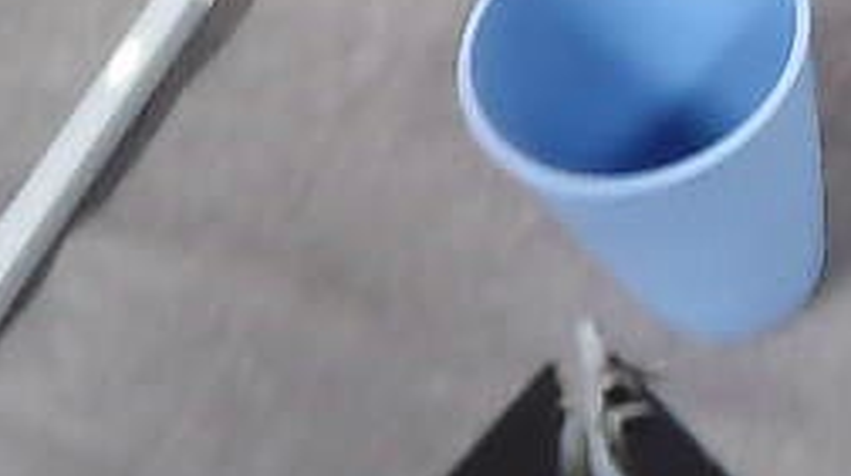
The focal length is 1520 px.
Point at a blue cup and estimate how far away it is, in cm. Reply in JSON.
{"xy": [633, 72], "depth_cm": 40.8}
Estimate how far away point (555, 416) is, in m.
0.12
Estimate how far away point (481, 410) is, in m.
0.42
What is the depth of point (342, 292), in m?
0.46
